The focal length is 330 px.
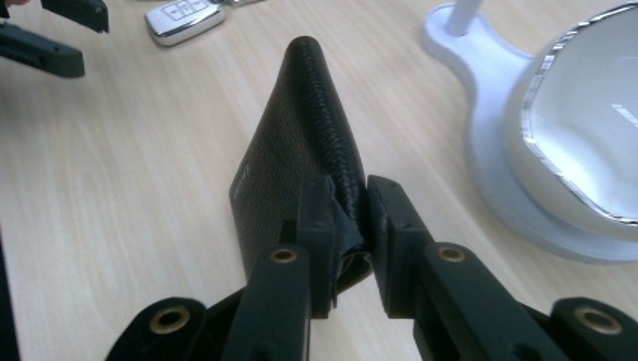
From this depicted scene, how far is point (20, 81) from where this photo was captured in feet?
0.93

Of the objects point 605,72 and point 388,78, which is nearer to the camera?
point 605,72

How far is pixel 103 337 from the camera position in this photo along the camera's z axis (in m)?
0.21

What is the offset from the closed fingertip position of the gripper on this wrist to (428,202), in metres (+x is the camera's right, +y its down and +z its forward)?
(0.073, 0.010, 0.133)

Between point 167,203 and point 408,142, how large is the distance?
19.3cm

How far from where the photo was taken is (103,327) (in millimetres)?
214

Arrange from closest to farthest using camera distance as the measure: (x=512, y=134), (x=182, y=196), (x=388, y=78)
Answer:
(x=512, y=134)
(x=182, y=196)
(x=388, y=78)

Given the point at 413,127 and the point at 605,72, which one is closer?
the point at 605,72

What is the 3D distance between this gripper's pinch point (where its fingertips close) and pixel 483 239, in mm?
169

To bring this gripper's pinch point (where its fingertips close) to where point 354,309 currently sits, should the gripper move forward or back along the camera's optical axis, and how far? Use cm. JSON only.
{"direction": "forward", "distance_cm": 10.6}

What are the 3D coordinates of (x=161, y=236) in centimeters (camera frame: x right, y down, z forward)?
(-11.3, 4.1, 23.6)

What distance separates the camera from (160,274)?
0.742ft

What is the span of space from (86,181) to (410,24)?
311mm

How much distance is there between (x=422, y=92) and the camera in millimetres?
281

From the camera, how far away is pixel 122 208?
0.798 feet

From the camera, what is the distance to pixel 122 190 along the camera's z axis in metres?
0.25

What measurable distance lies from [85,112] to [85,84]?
2.9 centimetres

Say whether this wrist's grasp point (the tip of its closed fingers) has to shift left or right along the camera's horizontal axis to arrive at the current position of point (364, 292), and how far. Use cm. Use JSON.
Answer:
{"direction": "right", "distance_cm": 2.3}

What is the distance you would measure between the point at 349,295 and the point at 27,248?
23.0cm

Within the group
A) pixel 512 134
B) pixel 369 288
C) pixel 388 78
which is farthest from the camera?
pixel 388 78

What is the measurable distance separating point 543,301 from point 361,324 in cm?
12.5

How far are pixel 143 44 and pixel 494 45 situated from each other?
1.031ft

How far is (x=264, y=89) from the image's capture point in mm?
282

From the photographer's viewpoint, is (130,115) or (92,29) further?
(130,115)

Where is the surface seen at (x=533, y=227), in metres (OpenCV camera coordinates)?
(0.147, 0.033, 0.222)

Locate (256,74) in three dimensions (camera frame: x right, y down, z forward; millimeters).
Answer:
(-54, -93, 288)

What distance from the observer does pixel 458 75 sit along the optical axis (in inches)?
11.24
